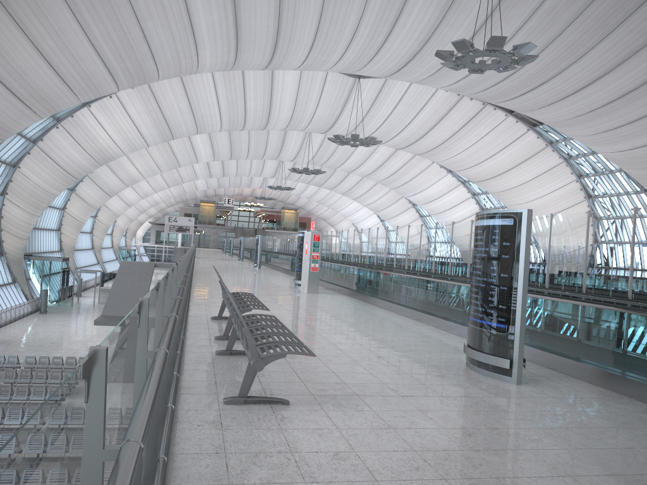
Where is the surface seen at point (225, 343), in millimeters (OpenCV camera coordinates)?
(-1257, 1306, 7214)

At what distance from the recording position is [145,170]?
61.6 meters

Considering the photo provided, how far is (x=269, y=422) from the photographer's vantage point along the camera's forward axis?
4.11 m

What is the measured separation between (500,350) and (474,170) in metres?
47.6

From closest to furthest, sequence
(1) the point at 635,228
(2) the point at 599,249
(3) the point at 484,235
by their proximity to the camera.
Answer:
(3) the point at 484,235 → (1) the point at 635,228 → (2) the point at 599,249

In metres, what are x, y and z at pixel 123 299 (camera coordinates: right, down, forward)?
(-8.96, 2.56, 25.11)

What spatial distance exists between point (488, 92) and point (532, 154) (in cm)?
1541

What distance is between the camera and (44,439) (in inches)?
30.0

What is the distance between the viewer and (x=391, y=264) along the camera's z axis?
17.7 metres

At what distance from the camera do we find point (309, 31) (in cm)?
2731

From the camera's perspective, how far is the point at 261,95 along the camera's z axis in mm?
42618

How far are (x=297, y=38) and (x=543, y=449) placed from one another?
26653mm

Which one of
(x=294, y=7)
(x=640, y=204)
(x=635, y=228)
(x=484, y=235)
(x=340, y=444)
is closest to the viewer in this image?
(x=340, y=444)

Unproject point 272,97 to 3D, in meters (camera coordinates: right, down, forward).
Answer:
(-3.95, -11.13, 43.00)

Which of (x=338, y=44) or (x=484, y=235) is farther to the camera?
(x=338, y=44)

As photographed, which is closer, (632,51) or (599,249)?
(599,249)

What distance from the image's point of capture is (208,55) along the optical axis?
28304 millimetres

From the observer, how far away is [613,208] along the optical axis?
4724cm

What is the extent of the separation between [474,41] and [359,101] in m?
16.5

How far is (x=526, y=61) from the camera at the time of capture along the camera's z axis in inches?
864

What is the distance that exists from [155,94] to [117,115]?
10.6ft

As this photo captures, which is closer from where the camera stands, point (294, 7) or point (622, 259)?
point (622, 259)

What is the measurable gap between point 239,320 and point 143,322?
2867 millimetres
